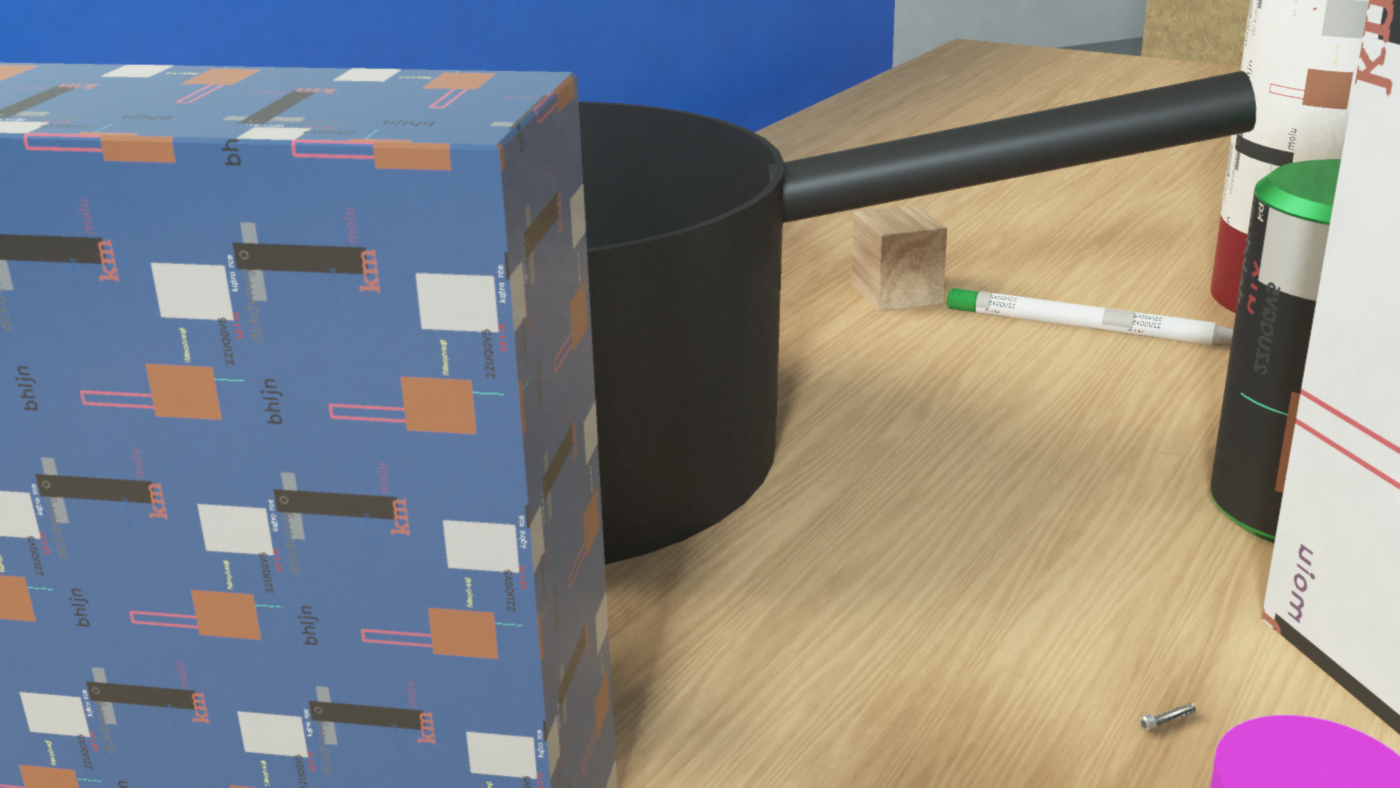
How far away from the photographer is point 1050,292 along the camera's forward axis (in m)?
0.721

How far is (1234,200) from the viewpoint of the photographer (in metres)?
0.680

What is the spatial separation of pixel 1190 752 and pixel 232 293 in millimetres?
286

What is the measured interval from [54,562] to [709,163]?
0.345 m

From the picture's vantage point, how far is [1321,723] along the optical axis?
232 mm

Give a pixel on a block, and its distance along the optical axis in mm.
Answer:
(898, 257), 693 mm

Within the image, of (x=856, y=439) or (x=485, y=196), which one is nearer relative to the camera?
(x=485, y=196)

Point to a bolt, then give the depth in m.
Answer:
(1165, 717), 0.413 m

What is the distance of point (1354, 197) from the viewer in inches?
15.49

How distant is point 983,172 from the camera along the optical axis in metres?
0.520

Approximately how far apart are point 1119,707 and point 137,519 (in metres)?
0.276

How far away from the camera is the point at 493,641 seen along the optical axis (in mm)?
301

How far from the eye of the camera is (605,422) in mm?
475

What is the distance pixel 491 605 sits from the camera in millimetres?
297

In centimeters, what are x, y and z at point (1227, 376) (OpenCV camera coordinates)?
(18.5, -0.6, 50.7)

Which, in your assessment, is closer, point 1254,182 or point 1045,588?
point 1045,588

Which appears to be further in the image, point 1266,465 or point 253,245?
point 1266,465

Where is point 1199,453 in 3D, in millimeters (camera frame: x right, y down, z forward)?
(194, 23, 564)

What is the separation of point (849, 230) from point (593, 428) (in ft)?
1.628
